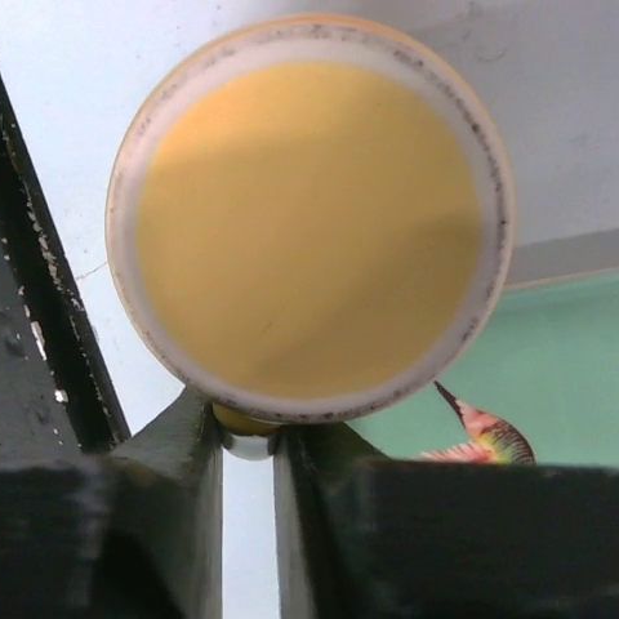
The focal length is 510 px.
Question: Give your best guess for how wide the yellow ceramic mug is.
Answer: Something like 57mm.

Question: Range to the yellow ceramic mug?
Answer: Looks like 69mm.

